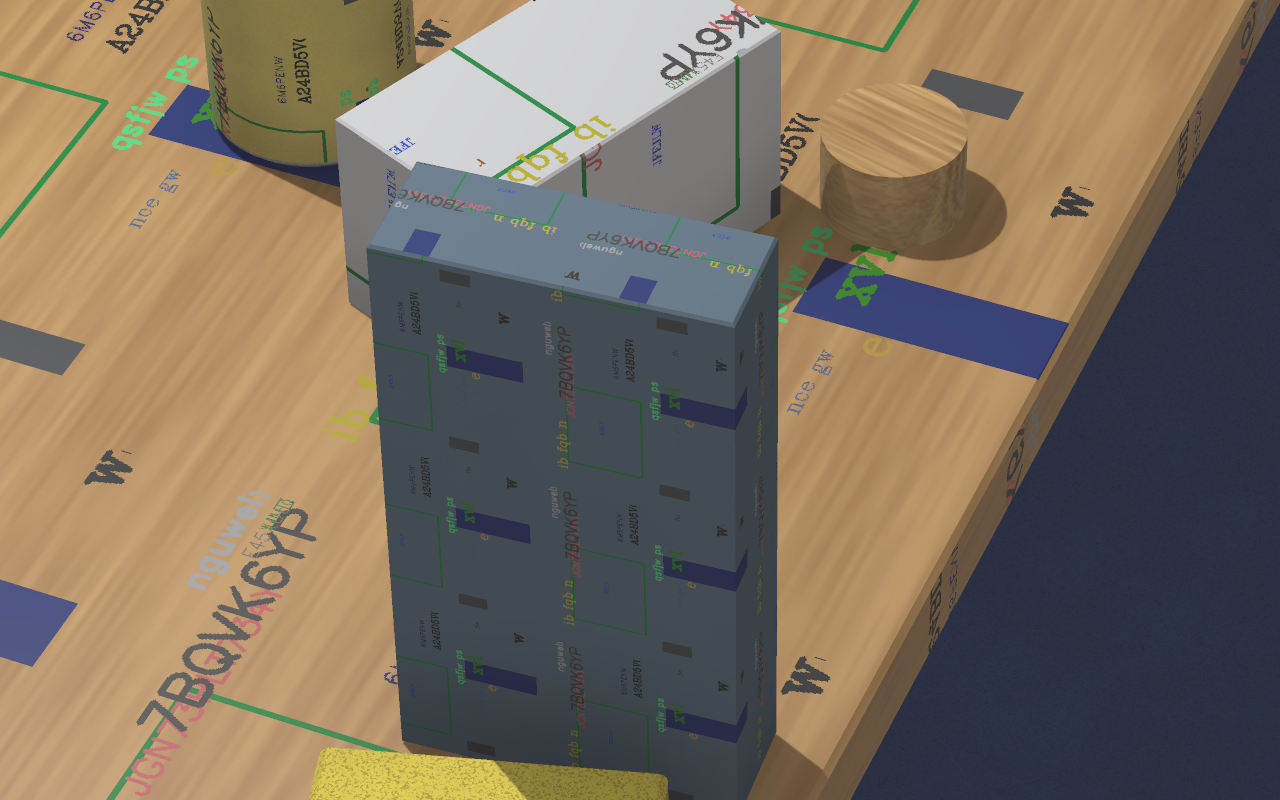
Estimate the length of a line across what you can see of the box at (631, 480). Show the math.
True span: about 10.4 cm
Edges: (383, 479), (777, 481)
Span in the image = sqrt((777 - 383)^2 + (481 - 479)^2) = 394 px
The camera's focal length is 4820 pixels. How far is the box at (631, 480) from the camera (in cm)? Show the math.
Distance from the camera = focal length * true span / span in the image = 4820 * 10.4 / 394 = 127.2 cm
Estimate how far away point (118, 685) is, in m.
1.355
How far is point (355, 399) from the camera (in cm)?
144.0
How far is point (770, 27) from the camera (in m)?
1.450
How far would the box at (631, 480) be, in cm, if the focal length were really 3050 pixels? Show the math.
Distance from the camera = focal length * true span / span in the image = 3050 * 10.4 / 394 = 80.5 cm
